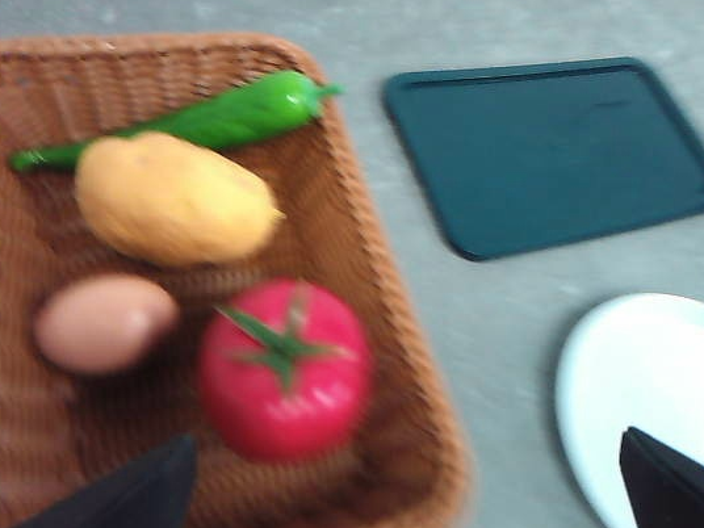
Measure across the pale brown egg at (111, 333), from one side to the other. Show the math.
Real size ≈ 4.4 cm
Edge pixels: (89, 279), (125, 368)
Apparent size = √((125 − 89)² + (368 − 279)²) = 96 px
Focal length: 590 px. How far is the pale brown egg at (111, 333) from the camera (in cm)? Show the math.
Depth = focal length × real size ÷ apparent size = 590 × 4.4 ÷ 96 = 27.0 cm
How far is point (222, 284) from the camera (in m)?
0.334
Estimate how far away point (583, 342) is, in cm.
38.2
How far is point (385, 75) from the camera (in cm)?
45.7
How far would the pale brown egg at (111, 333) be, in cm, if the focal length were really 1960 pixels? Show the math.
Depth = focal length × real size ÷ apparent size = 1960 × 4.4 ÷ 96 = 89.8 cm
